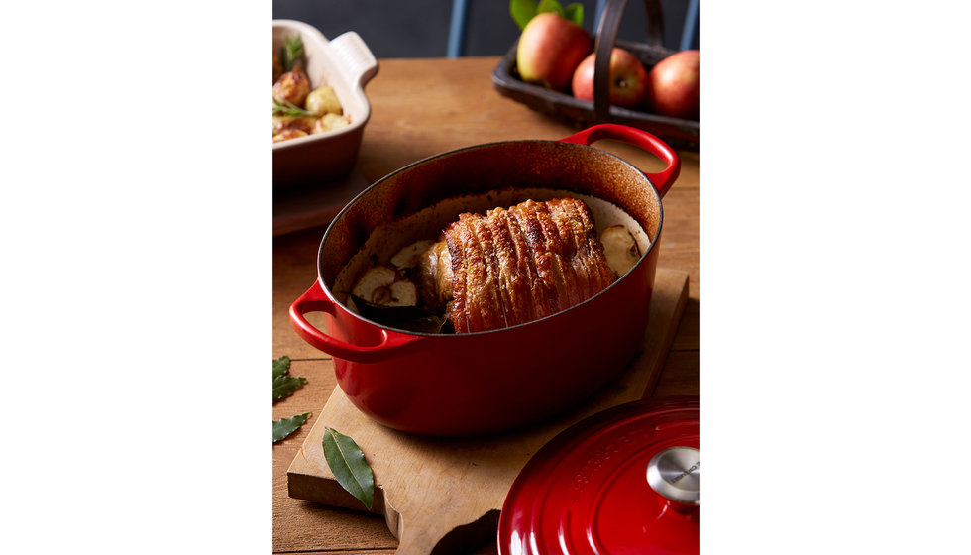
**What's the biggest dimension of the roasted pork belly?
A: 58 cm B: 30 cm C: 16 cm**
C

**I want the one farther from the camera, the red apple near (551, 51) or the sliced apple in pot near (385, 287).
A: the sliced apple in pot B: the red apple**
B

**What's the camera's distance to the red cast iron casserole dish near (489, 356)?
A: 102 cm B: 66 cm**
A

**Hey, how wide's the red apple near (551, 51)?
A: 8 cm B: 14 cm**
A

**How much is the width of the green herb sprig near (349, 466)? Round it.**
3 cm

